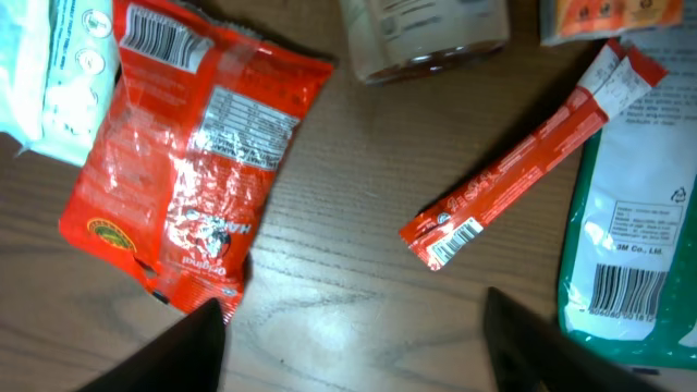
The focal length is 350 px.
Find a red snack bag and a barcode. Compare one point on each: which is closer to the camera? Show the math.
Red snack bag: pixel (219, 90), depth ≈ 16.6 cm
Barcode: pixel (627, 288), depth ≈ 19.8 cm
Depths: 16.6 < 19.8
Answer: red snack bag
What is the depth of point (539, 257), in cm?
21.3
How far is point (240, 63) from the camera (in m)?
0.169
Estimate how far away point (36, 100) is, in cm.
17.9
